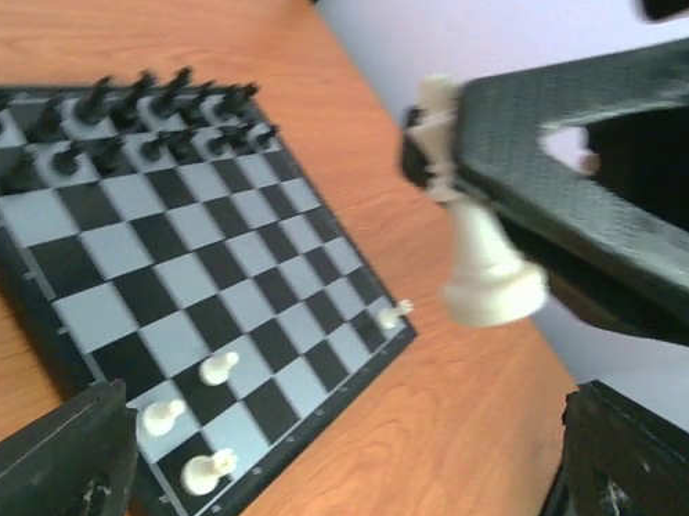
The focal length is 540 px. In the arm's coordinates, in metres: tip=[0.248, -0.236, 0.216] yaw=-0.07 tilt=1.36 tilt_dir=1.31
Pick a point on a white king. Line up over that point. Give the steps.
White king: pixel (476, 251)
Going straight down, the gripper lands: below the image
Offset right in the image ≈ 0.007 m
Offset up in the image ≈ 0.027 m
Image right, in the arm's axes = (cos(yaw), sin(yaw)) = (cos(-0.07), sin(-0.07)) = (0.998, -0.070)
Image up, in the arm's axes = (-sin(yaw), cos(yaw)) = (0.070, 0.998)
Move = offset right × image right + offset up × image up = 0.007 × (0.998, -0.070) + 0.027 × (0.070, 0.998) = (0.009, 0.026) m
Goal = tip + move = (0.248, -0.236) + (0.009, 0.026) = (0.257, -0.210) m
Length of the move = √(0.009² + 0.026²) = 0.028 m
Lined up before the move (within 0.02 m)? 0.028 ≥ 0.02, so no
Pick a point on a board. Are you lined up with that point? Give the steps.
Board: pixel (169, 262)
Going straight down, the gripper lands: below the image
Offset right in the image ≈ 0.014 m
Offset up in the image ≈ 0.185 m
Image right, in the arm's axes = (cos(yaw), sin(yaw)) = (cos(-0.07), sin(-0.07)) = (0.998, -0.070)
Image up, in the arm's axes = (-sin(yaw), cos(yaw)) = (0.070, 0.998)
Move = offset right × image right + offset up × image up = 0.014 × (0.998, -0.070) + 0.185 × (0.070, 0.998) = (0.027, 0.184) m
Goal = tip + move = (0.248, -0.236) + (0.027, 0.184) = (0.275, -0.052) m
Length of the move = √(0.027² + 0.184²) = 0.186 m
Lined up (within 0.02 m)? 0.186 ≥ 0.02, so no
